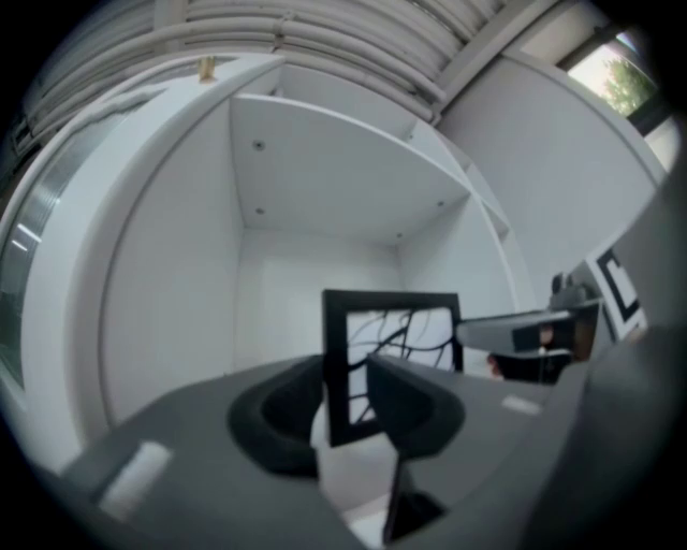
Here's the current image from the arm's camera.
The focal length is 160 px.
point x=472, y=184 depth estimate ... 45.2 cm.
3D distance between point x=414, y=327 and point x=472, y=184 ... 63.8 cm.
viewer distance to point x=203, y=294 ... 13.7 cm.
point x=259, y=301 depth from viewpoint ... 27.0 cm.
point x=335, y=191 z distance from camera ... 24.0 cm.
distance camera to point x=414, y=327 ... 12.9 cm.
